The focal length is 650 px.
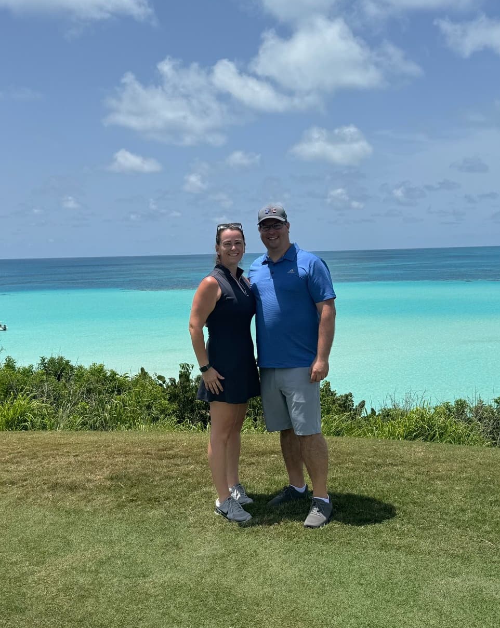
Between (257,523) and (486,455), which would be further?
(486,455)

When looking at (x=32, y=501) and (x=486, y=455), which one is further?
(x=486, y=455)

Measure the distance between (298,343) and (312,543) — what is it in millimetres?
1302

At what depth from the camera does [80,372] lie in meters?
12.7

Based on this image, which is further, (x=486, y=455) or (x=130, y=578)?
(x=486, y=455)

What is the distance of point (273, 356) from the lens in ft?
14.7

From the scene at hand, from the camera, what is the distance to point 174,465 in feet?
18.8

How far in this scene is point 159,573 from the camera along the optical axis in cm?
389

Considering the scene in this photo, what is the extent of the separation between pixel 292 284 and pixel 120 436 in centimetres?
376

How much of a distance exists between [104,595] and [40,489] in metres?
1.82

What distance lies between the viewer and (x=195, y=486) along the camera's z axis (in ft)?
17.2

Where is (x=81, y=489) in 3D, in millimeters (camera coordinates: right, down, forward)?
(-1351, 1405, 5245)

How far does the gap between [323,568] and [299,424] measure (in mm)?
964

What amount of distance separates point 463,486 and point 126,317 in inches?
1489

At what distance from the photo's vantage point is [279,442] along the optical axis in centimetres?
686

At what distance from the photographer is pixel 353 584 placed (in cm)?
367

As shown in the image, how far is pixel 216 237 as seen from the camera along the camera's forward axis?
4.56 m

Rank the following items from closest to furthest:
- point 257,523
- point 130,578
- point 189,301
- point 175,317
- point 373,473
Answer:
point 130,578 → point 257,523 → point 373,473 → point 175,317 → point 189,301

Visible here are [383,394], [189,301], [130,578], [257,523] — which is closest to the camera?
[130,578]

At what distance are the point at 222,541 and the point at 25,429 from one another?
218 inches

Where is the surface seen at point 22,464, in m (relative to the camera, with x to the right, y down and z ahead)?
(-2.03, 1.35, 5.84)

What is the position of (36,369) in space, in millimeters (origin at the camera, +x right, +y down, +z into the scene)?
(-5477, 1415, 16675)

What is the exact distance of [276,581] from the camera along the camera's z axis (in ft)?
12.2
